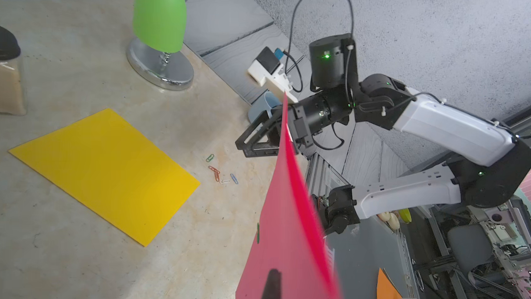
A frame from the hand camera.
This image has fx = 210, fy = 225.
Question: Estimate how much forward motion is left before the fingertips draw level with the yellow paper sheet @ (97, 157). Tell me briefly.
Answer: Approximately 23.2 cm.

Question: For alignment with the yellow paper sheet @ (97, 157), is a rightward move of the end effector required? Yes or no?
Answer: No

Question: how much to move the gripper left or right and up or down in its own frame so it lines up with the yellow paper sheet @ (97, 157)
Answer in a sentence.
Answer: Shift 28.5 cm to the left and 5.8 cm down.

